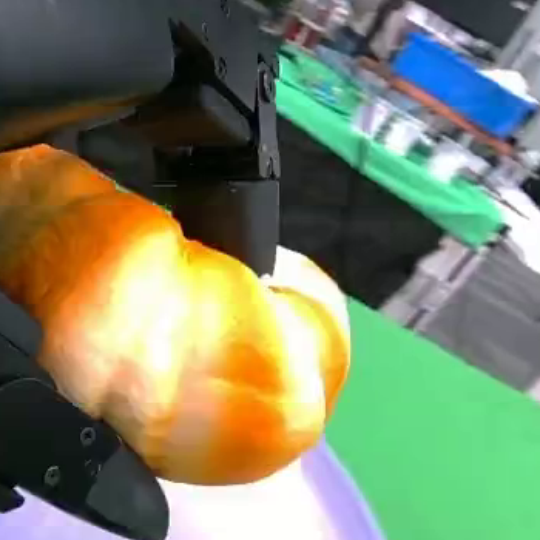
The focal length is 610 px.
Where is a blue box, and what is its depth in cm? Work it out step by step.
Location: (446, 76)
Edges: (402, 49), (520, 123)
Apparent size = sqrt((520 - 402)^2 + (123 - 49)^2) = 139 px
True size: about 24.1 cm
Distance = focal length * true size / apparent size = 610 * 24.1 / 139 = 105.8 cm
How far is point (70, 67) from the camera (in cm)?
7.2
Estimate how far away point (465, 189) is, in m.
1.024
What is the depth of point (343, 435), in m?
0.376
